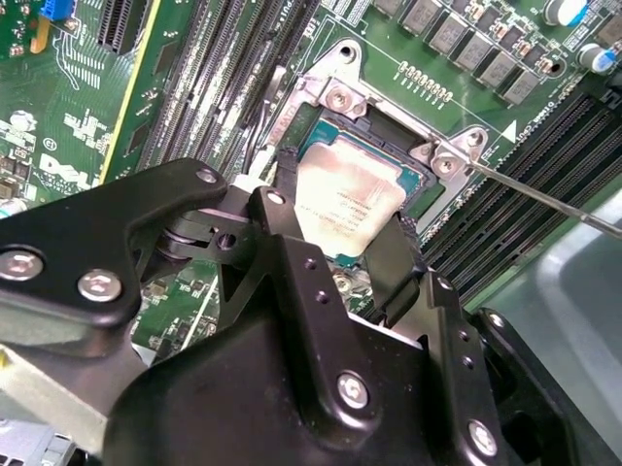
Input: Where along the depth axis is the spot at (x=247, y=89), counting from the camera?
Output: 134 millimetres
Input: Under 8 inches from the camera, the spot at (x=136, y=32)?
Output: yes
